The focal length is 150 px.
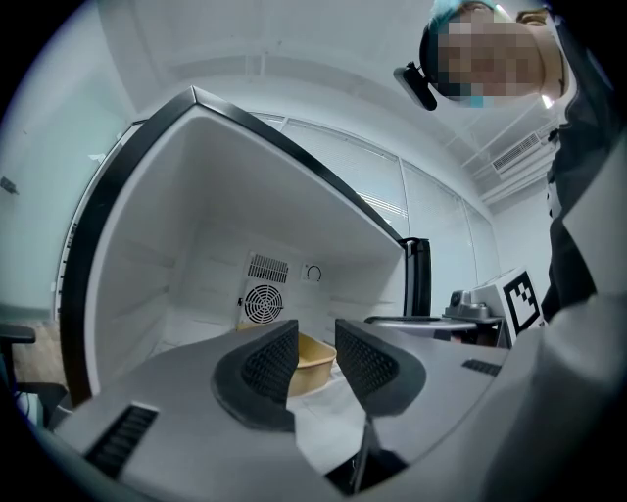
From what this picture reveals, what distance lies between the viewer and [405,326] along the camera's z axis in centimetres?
10.1

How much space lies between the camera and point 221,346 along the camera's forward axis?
0.066 meters

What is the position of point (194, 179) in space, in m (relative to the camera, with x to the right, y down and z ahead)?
(-0.124, -0.072, 0.118)

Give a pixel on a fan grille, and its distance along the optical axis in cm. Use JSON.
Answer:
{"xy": [262, 302], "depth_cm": 27.8}

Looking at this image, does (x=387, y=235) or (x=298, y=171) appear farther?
(x=387, y=235)

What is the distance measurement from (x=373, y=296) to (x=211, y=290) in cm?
32.3

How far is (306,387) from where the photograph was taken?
0.137m

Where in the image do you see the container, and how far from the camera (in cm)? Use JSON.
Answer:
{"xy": [314, 363], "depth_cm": 14.5}

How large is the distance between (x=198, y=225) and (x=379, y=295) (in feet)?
1.244

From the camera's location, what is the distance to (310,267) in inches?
15.06

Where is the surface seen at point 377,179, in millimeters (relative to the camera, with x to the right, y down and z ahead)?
(481, -550, 1040)

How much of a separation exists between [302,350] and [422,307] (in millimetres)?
241

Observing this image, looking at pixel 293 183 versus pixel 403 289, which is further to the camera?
pixel 403 289

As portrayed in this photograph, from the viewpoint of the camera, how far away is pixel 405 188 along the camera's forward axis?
1.094 metres

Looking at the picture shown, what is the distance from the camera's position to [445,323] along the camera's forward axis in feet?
0.317

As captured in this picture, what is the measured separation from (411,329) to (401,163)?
62.92 inches

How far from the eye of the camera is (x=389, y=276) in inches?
11.24

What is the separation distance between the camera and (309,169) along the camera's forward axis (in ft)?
0.445

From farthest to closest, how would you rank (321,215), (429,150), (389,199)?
1. (429,150)
2. (389,199)
3. (321,215)
